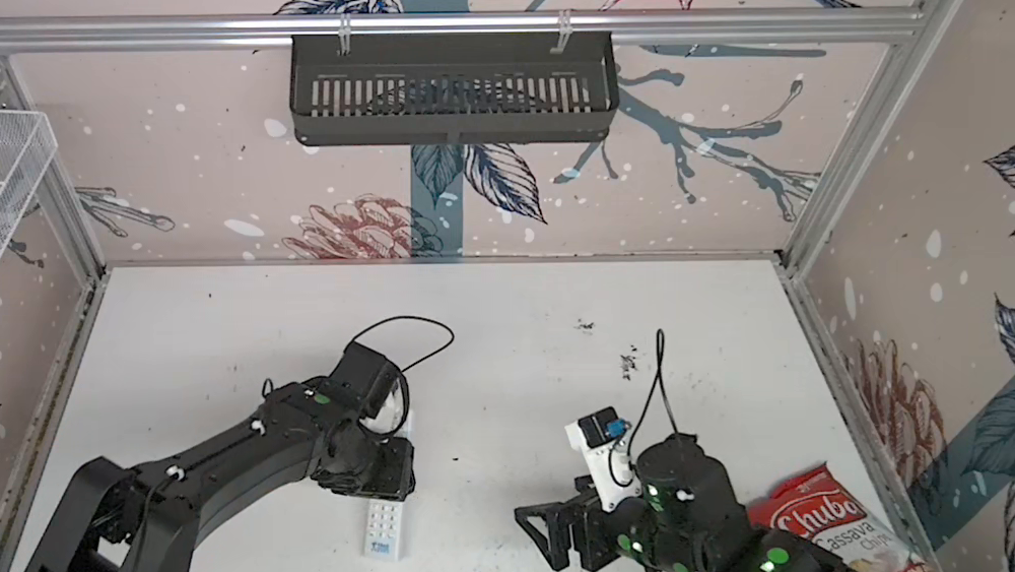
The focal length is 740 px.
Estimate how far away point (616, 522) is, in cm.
69.6
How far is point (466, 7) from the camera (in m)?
0.976
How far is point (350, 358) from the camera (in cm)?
75.6
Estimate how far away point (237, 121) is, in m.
1.105
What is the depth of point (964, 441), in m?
0.884
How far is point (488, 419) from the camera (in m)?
1.065
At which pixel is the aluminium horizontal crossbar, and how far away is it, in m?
(551, 28), 0.944 m
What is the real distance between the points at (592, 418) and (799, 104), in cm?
66.4
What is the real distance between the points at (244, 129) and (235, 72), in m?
0.092
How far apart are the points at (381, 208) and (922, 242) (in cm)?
76.6
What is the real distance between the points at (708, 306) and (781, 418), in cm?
22.4
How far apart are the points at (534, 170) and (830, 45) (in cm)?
43.0
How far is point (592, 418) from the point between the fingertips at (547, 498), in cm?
14.2
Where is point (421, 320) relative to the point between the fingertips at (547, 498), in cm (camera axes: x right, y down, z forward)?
-13.8, -19.4, -1.7
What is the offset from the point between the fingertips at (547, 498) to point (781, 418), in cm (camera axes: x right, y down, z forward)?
37.7, -5.7, 24.2
